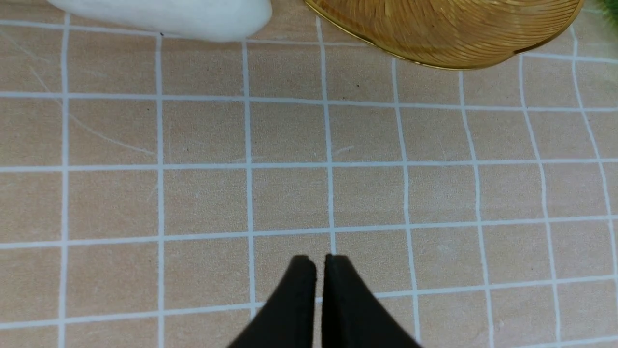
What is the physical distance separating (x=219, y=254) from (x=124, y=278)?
0.050 m

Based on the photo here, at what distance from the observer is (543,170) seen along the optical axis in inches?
12.12

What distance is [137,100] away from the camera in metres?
0.240

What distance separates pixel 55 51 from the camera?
23.3 cm

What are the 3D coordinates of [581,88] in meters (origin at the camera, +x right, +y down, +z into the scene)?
(0.203, -0.068, 0.329)

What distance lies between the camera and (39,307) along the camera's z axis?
0.215 metres

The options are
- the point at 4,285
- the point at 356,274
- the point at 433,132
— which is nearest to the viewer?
the point at 356,274

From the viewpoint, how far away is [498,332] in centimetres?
28.1

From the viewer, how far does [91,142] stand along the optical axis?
0.232m

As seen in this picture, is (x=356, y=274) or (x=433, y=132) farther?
(x=433, y=132)

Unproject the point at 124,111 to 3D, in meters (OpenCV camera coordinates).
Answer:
(-0.102, -0.037, 0.238)

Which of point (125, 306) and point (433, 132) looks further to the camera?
point (433, 132)

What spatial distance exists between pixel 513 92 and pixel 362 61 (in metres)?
0.115

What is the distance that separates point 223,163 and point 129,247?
0.217 ft

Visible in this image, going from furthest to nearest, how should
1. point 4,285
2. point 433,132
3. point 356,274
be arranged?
point 433,132, point 4,285, point 356,274

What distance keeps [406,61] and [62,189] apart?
0.708ft

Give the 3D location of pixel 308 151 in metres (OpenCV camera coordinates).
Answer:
(-0.002, -0.017, 0.262)

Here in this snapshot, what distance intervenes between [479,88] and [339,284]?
0.246 meters

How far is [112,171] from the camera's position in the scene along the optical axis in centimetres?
23.3

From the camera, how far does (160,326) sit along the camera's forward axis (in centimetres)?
22.9

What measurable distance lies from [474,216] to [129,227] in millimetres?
211

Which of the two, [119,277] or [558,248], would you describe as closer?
[119,277]

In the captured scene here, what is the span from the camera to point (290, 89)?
0.263 meters
